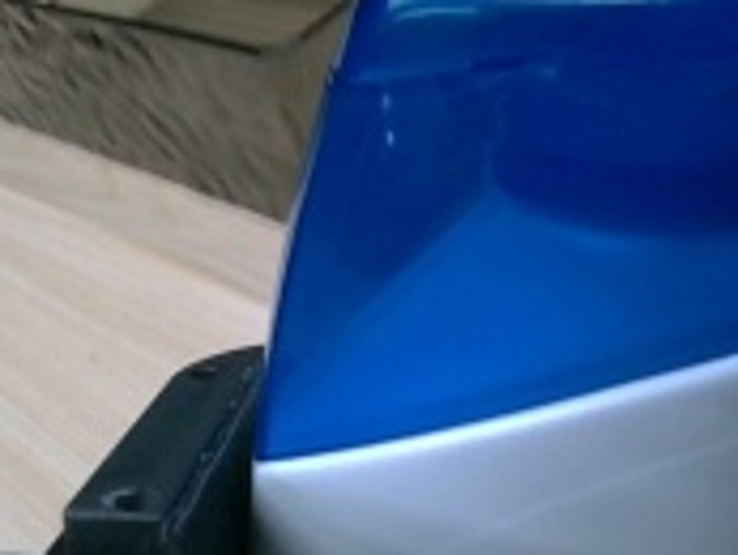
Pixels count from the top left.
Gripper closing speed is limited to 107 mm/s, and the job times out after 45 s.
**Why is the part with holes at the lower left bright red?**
It isn't red; it's black or very dark.

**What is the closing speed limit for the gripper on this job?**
The gripper's closing speed is limited to 107 mm/s.

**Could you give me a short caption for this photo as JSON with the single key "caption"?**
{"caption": "Close-up of a glossy two-tone object beside a dark part on a pale surface"}

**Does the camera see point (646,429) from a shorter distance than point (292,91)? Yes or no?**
yes

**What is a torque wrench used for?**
Tightening fasteners to a set torque

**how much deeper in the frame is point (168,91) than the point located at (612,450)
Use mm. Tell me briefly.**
About 263 millimetres further away.

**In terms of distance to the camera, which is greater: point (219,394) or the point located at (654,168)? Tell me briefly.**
The farther one is point (219,394).

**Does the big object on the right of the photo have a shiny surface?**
Yes, its upper part looks glossy and catches the light.

